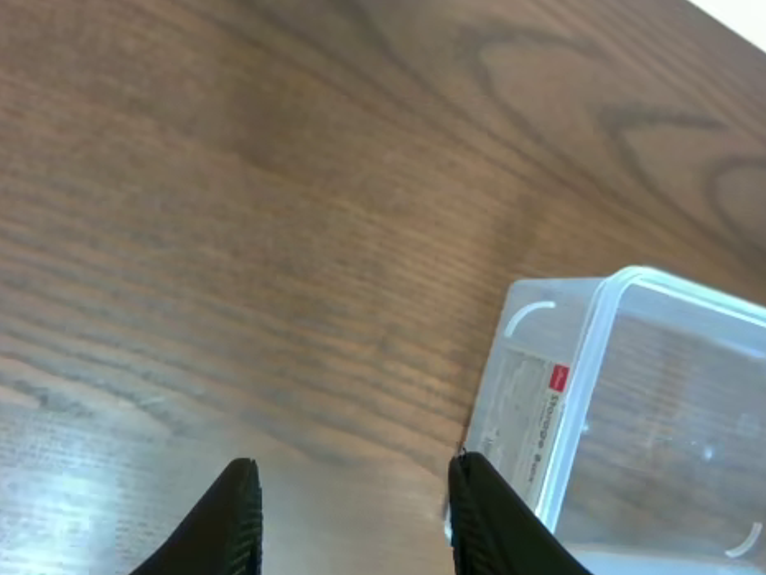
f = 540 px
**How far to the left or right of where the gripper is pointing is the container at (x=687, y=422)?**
Right 22.2 cm

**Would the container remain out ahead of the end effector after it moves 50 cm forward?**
No

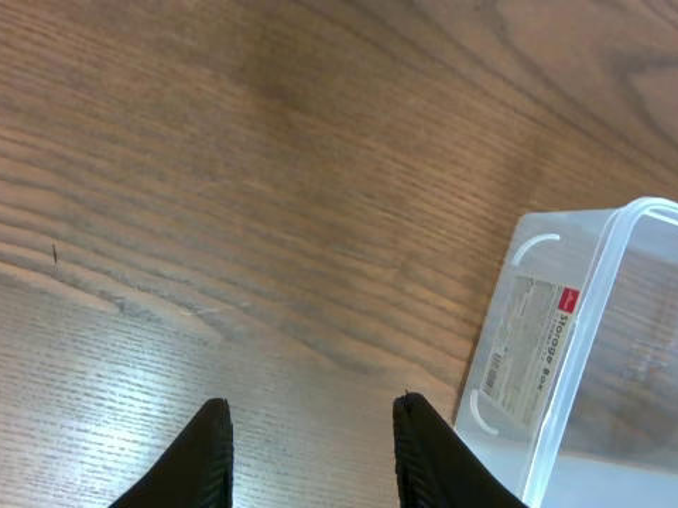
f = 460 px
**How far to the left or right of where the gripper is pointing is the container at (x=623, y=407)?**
Right 22.1 cm

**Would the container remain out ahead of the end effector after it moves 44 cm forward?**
No

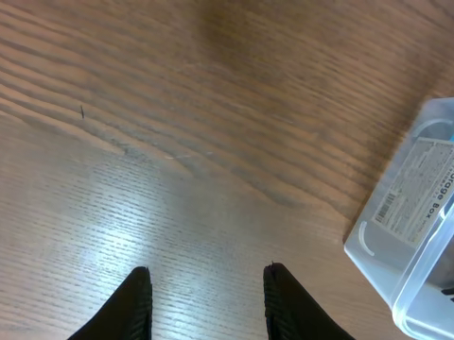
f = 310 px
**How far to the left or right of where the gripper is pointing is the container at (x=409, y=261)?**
Right 12.8 cm

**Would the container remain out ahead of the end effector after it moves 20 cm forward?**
No

